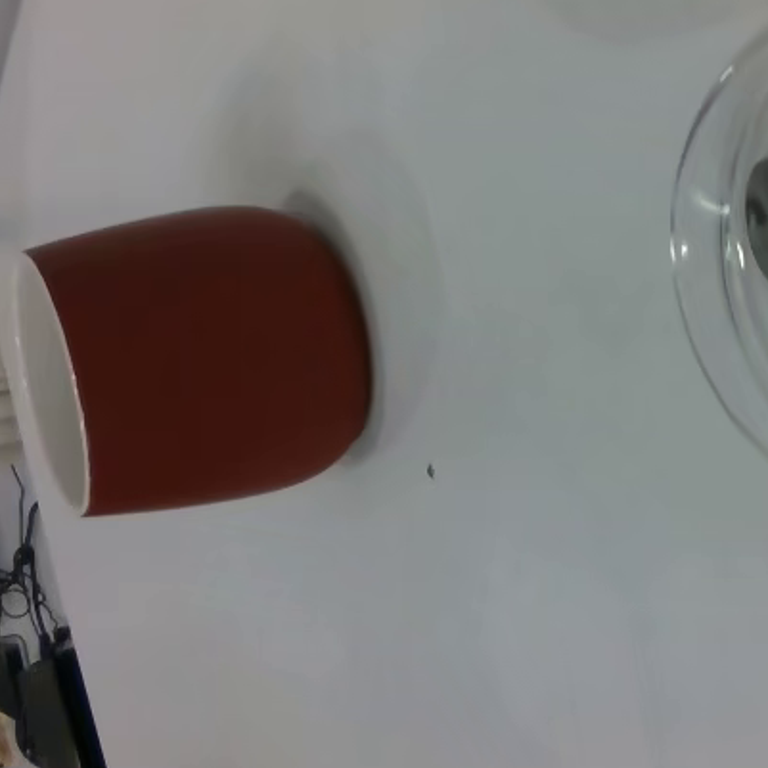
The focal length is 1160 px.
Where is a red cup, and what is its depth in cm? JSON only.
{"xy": [196, 339], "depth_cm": 33.0}
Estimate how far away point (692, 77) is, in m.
0.227
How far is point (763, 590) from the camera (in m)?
0.240
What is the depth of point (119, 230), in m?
0.351
